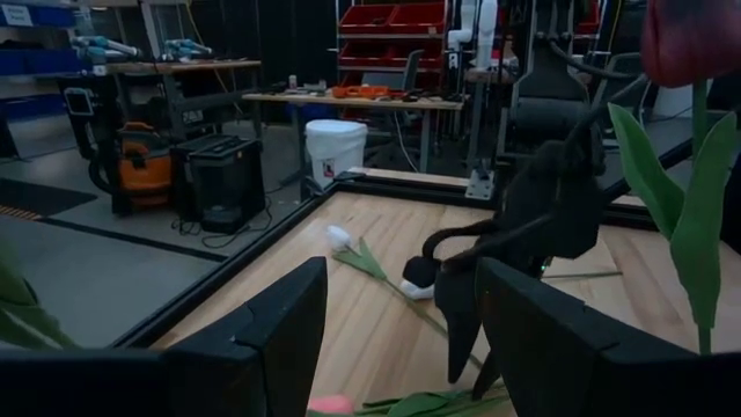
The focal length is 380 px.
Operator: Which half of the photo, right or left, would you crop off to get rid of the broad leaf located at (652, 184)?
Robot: right
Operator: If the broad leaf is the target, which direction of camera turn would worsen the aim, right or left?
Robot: left
